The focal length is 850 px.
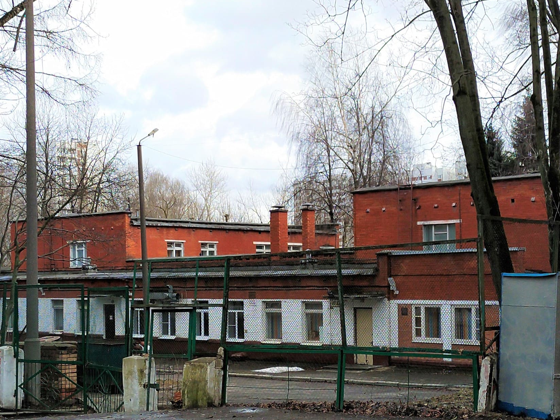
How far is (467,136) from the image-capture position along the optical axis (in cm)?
1317

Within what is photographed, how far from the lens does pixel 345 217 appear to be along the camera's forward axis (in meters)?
52.4

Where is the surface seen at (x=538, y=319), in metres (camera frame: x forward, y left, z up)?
(10.56, -3.29, -1.39)

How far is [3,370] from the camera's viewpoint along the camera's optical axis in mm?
16244

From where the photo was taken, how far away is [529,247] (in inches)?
1116

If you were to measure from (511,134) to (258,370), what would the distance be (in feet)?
81.1

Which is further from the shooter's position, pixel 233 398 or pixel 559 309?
pixel 233 398

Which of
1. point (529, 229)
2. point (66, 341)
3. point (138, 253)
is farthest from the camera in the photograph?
point (138, 253)

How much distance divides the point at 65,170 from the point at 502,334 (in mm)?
34149

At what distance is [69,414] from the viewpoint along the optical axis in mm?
14784

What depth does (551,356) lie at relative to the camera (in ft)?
34.2

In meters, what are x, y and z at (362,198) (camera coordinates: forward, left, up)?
(36.45, -3.58, 0.47)

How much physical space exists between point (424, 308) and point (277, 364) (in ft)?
19.9

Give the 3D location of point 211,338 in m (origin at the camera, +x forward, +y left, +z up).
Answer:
(30.84, 2.50, -4.70)

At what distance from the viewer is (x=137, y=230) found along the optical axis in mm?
45795

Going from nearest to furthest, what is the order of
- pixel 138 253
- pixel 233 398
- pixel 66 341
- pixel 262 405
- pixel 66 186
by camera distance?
1. pixel 262 405
2. pixel 233 398
3. pixel 66 341
4. pixel 66 186
5. pixel 138 253

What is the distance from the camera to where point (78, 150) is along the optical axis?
169ft

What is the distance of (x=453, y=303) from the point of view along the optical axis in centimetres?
2628

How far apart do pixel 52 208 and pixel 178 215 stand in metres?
20.4

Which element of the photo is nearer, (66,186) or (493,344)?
(493,344)

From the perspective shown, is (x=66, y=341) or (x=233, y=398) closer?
(x=233, y=398)

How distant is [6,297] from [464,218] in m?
18.4

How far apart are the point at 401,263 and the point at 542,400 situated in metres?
18.6
